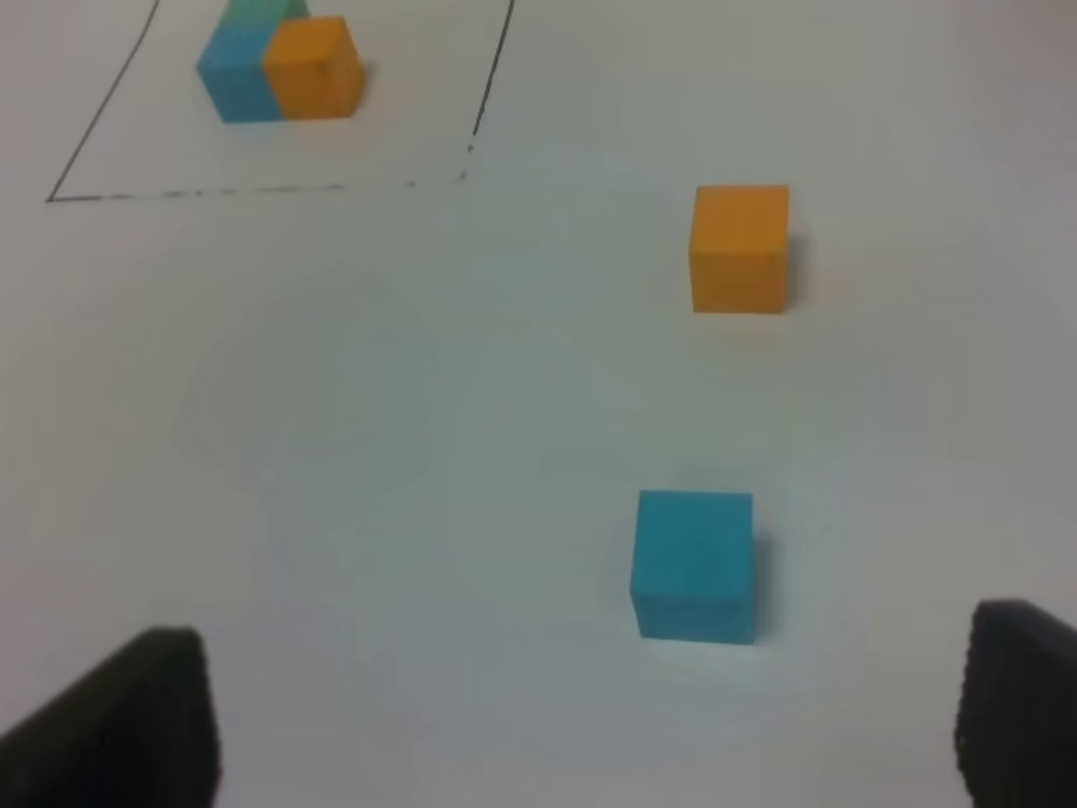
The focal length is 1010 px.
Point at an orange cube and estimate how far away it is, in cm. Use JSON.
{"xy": [741, 246], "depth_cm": 43.3}
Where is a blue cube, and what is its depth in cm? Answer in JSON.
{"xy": [694, 564], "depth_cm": 35.3}
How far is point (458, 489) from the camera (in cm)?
43.6
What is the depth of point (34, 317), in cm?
55.8
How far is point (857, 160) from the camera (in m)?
0.513
